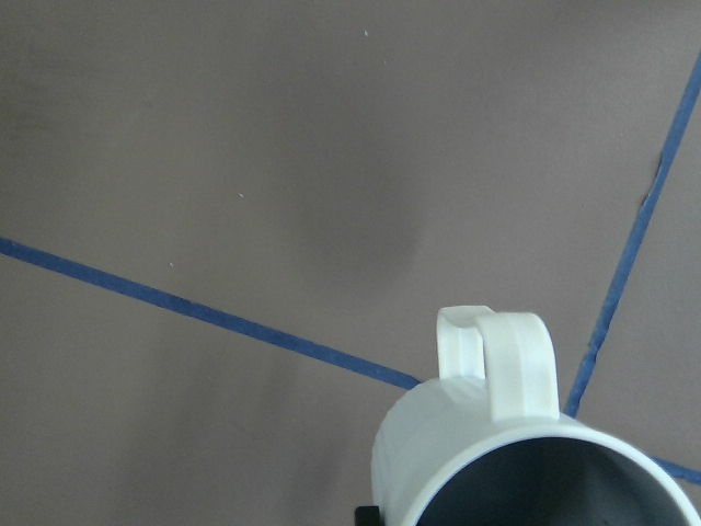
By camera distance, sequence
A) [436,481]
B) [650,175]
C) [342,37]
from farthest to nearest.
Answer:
[650,175]
[342,37]
[436,481]

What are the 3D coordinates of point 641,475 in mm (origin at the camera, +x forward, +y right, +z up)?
(180, 103, -74)

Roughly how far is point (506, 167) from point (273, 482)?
25.8cm

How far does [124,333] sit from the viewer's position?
32.4cm

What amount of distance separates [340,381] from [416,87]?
194 millimetres

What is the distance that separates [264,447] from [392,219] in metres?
0.173

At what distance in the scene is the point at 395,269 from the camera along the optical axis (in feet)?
1.077

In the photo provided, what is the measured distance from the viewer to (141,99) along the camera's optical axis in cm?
30.6

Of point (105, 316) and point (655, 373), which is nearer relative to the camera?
point (105, 316)

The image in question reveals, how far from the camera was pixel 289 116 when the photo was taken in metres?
0.312

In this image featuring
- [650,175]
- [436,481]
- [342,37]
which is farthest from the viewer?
[650,175]

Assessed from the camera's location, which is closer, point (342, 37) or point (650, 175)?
point (342, 37)

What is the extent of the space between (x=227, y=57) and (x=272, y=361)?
0.190 m

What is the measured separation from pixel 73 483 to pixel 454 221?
0.302 m

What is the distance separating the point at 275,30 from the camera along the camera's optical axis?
30.5 centimetres

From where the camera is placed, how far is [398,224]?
324mm

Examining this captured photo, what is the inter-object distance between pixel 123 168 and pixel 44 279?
8.6cm

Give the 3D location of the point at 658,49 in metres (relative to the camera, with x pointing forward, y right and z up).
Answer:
(0.319, 0.194, 0.136)

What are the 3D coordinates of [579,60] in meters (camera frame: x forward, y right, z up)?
(0.318, 0.143, 0.128)

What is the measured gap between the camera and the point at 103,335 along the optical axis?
1.060 ft

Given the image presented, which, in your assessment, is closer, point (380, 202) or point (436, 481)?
point (436, 481)

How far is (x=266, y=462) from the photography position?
34.0cm

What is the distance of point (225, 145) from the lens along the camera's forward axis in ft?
1.024
